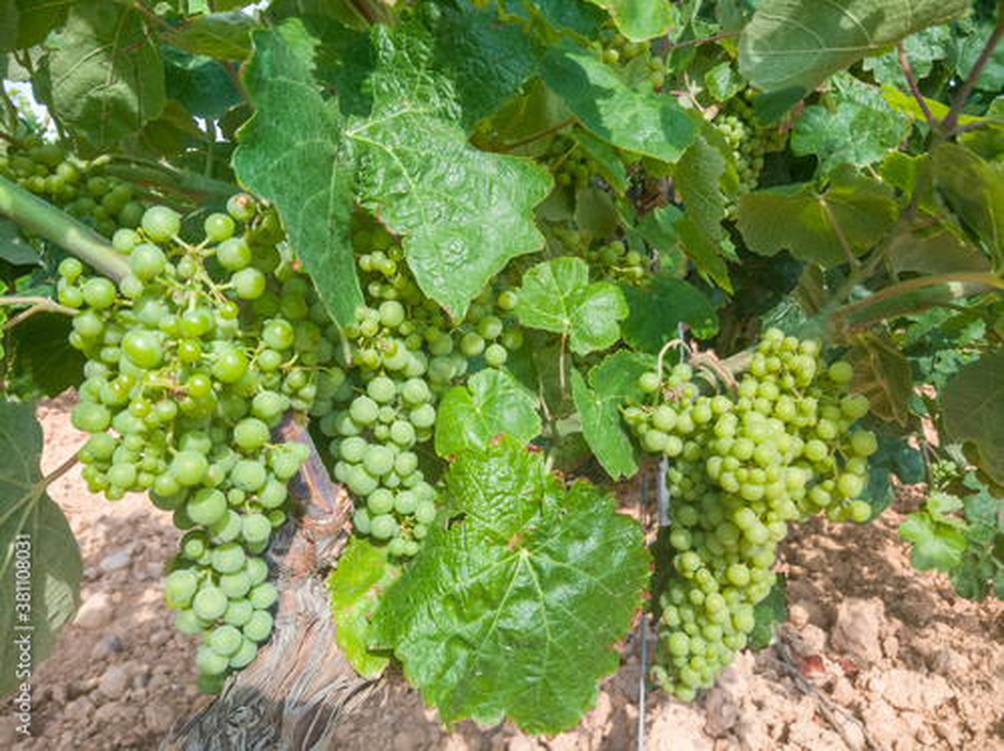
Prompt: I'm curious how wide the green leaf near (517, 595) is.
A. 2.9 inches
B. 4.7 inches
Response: B

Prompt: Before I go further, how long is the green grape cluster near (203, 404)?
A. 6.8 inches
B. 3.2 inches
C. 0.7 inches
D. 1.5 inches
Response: A

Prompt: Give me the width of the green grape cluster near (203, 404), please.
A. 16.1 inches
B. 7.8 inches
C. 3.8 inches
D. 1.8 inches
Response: C

